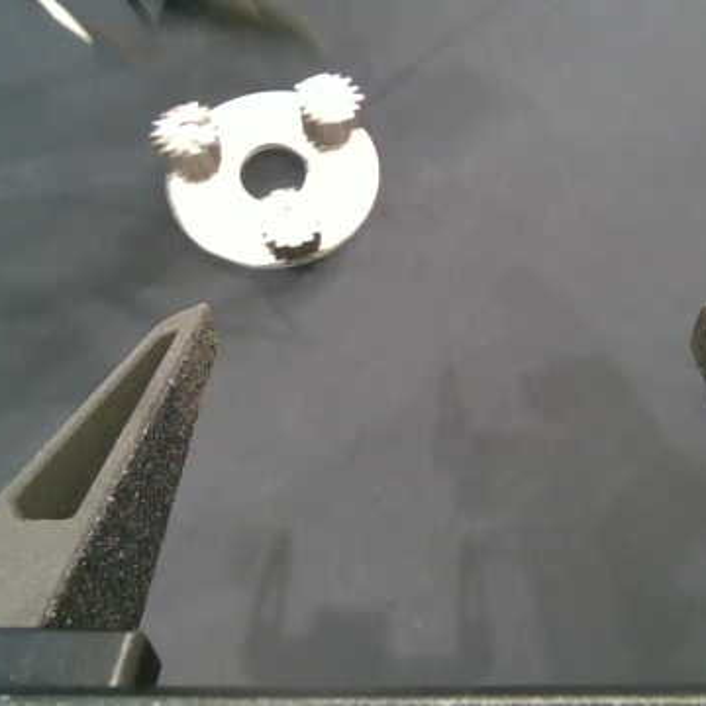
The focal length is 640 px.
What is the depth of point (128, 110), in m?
0.46
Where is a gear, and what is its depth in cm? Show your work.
Pixel: (332, 97)
Opposite edges: (324, 73), (340, 146)
Size in the image = √((340 − 324)² + (146 − 73)²) = 75 px
Actual size ≈ 5.1 cm
Depth = focal length × actual size / size in the image = 640 × 5.1 / 75 = 43.5 cm
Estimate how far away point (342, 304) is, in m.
0.41
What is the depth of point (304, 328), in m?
0.40
